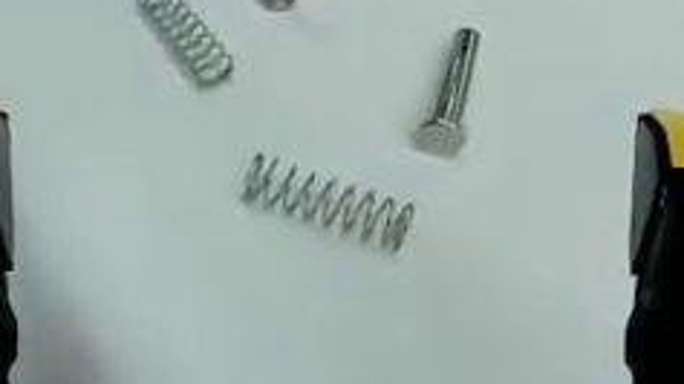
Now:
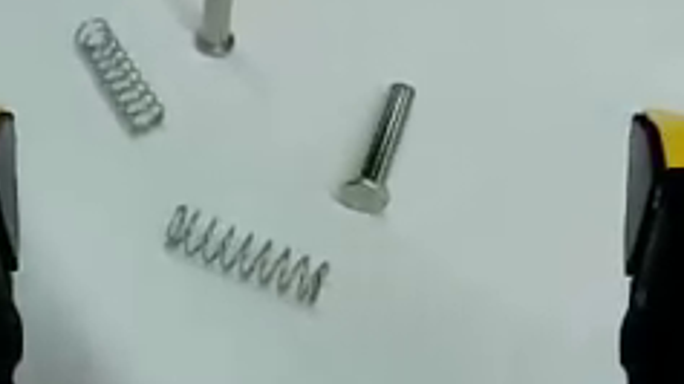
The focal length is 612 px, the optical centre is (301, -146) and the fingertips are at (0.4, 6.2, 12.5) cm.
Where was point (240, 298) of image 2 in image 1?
[317, 249]
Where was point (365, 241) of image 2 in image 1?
[442, 184]
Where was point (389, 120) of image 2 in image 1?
[457, 62]
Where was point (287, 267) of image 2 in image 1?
[371, 211]
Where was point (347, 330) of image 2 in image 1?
[432, 274]
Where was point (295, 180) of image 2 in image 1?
[369, 124]
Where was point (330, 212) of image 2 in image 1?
[405, 156]
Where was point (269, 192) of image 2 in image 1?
[345, 137]
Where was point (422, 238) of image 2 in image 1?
[499, 178]
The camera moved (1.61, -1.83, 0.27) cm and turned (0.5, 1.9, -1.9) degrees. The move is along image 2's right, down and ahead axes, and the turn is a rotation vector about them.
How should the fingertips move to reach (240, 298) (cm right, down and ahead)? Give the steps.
Match in image 1: (317, 249)
Lens distortion: too large to triangulate
Estimated depth ~ 15.3 cm
Right of the camera ~ -1.9 cm
Down from the camera ~ 13.9 cm
Offset = (right, down, depth) - fingertips = (-1.9, 13.9, 15.3) - (0.4, 6.2, 12.5) = (-2.3, 7.7, 2.8) cm
Between the fingers? no
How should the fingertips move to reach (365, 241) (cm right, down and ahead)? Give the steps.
Match in image 1: (442, 184)
Lens distortion: too large to triangulate
Estimated depth ~ 17.8 cm
Right of the camera ~ 2.2 cm
Down from the camera ~ 13.2 cm
Offset = (right, down, depth) - fingertips = (2.2, 13.2, 17.8) - (0.4, 6.2, 12.5) = (1.8, 7.0, 5.3) cm
Between the fingers? no
